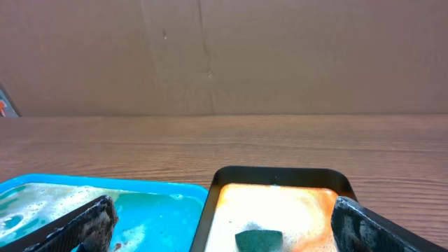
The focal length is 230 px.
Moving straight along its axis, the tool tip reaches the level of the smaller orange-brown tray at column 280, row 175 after 21.5 centimetres.
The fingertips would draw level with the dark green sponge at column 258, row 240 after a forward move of 10.1 centimetres.
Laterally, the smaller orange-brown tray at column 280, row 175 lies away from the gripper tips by 8.8 centimetres to the right.
